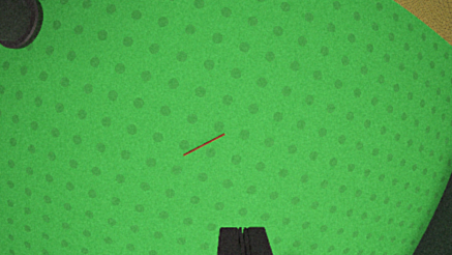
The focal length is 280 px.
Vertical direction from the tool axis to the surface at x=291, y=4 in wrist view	Up
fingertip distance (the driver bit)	286 mm
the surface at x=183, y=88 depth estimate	381 mm
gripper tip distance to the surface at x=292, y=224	367 mm
